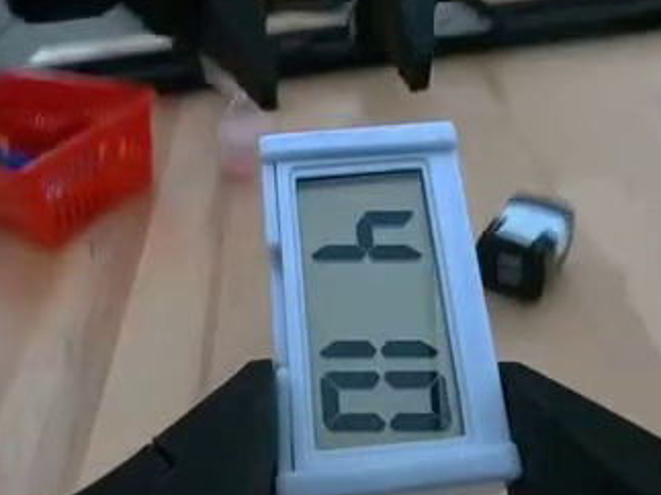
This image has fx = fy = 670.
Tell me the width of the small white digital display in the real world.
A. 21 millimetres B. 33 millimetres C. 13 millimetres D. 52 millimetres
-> B. 33 millimetres
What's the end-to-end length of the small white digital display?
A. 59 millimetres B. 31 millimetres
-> A. 59 millimetres
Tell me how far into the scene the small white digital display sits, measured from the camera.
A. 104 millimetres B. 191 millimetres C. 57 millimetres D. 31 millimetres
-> A. 104 millimetres
